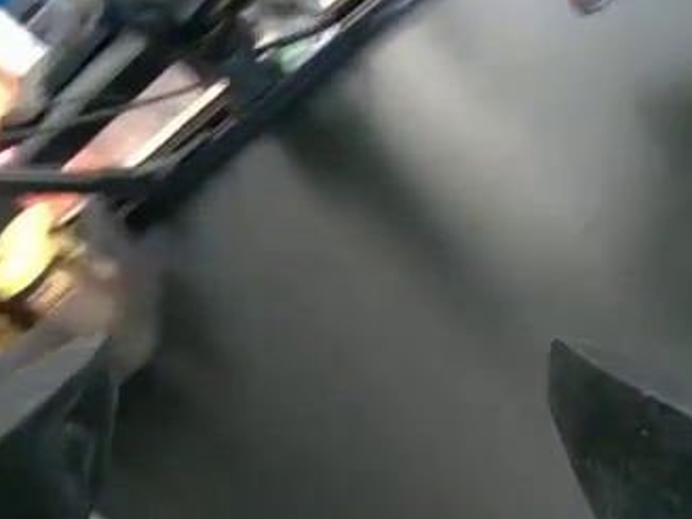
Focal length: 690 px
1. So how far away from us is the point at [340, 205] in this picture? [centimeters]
46.9 centimeters.
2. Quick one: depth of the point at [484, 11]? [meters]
0.512 meters.
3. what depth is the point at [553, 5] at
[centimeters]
46.0 centimeters.
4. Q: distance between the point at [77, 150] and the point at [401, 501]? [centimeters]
77.8 centimeters.
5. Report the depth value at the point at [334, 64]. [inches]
24.5 inches.
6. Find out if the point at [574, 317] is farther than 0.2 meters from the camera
Yes.
